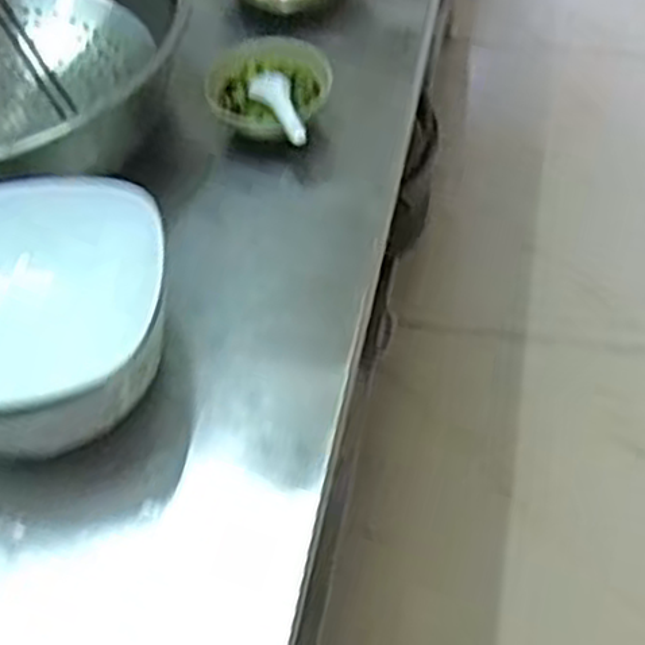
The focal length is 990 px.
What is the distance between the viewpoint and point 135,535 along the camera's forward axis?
2.250ft

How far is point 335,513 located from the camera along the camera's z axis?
1291mm

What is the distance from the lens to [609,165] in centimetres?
193.1

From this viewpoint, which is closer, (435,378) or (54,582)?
(54,582)

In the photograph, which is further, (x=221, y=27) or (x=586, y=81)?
(x=586, y=81)

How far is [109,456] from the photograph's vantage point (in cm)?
71.4

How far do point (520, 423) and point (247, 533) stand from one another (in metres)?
0.965

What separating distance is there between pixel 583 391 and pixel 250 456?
1003mm

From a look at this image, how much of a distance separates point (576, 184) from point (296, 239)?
4.050ft

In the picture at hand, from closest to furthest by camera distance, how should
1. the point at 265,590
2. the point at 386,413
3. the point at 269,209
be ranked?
1. the point at 265,590
2. the point at 269,209
3. the point at 386,413

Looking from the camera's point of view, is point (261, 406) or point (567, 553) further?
point (567, 553)

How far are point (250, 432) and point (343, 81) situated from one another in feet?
1.428

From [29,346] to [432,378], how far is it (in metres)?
1.054

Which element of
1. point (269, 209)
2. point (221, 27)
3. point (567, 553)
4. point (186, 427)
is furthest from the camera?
point (567, 553)

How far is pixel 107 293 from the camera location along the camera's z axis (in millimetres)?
657

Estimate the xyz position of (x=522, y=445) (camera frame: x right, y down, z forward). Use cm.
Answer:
(31.1, 19.1, 154.5)

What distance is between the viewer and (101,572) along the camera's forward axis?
67.0 cm

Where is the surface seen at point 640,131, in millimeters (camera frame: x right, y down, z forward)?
(636, -381, 1940)

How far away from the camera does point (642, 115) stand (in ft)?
6.429

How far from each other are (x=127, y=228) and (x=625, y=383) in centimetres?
111.2

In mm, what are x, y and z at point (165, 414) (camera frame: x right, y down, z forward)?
(-114, 66, 727)

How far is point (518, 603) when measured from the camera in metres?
1.381

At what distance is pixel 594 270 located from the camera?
1.784 metres
